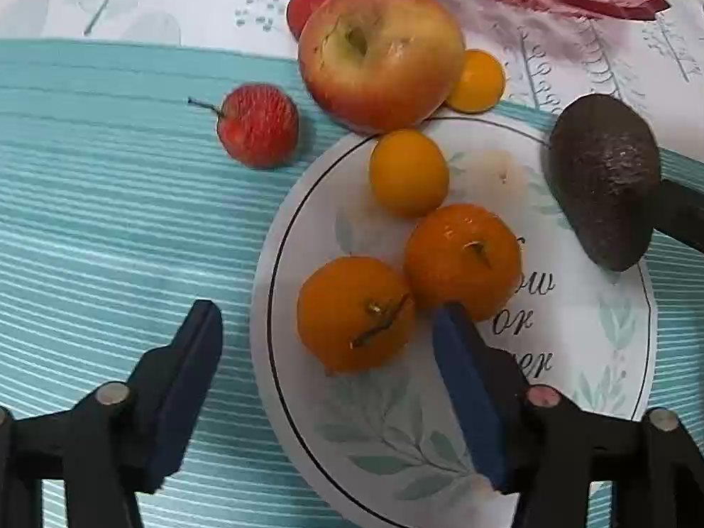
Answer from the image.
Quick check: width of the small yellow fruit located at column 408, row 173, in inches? 1.3 in
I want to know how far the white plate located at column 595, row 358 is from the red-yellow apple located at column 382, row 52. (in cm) 16.6 cm
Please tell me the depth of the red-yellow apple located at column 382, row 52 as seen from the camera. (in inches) 5.8 in
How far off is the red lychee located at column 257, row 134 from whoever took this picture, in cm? 16.0 cm
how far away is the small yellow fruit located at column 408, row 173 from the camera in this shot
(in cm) 16.1 cm
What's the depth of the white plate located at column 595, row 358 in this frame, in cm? 16.6 cm
